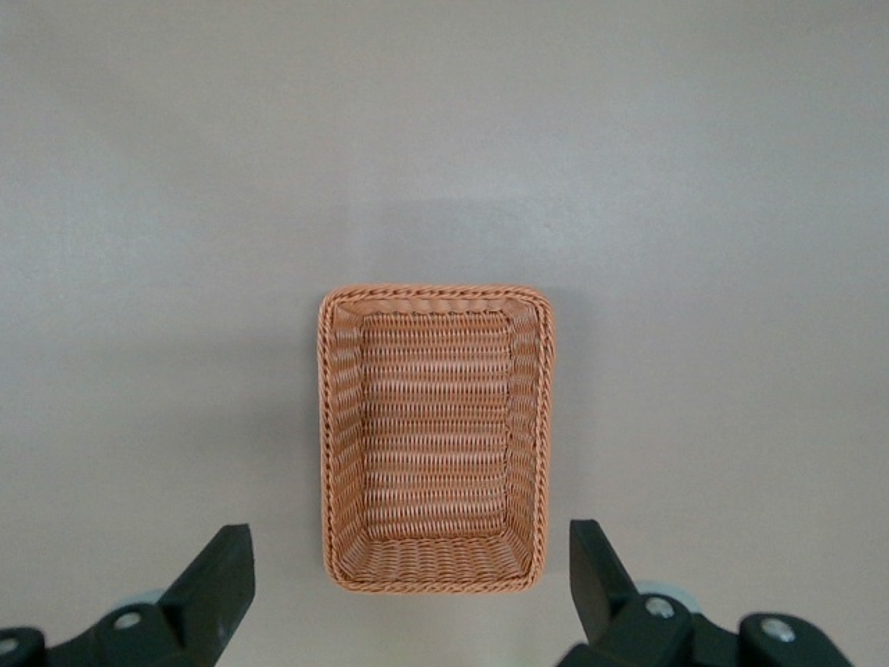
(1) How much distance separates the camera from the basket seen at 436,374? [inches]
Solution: Approx. 24.2 inches
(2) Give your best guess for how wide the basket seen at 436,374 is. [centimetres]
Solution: Approx. 24.0 centimetres
